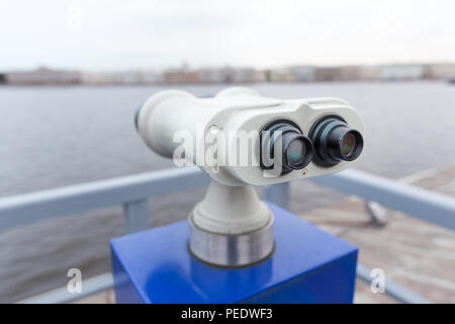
Camera distance of the blue pedestal box @ [259, 282]? Reply in plain English. That's 88.4 cm.
